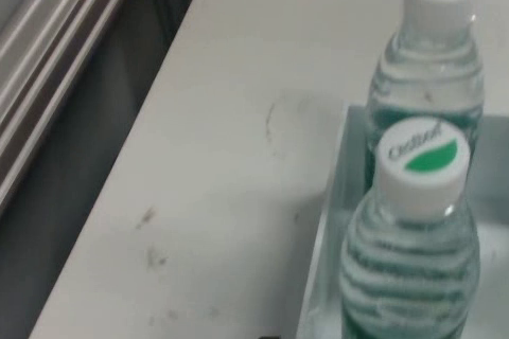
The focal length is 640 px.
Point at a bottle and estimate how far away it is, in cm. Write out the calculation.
Position in the image: (409, 260)
Edge pixels: (340, 266), (478, 266)
Span in pixels = 478 - 340 = 138 px
Real span ≈ 5.9 cm
Distance = focal length · real span / span in pixels = 640 · 5.9 / 138 = 27.4 cm
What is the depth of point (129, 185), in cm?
47.2
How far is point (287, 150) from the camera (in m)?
0.485
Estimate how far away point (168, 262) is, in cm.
43.1
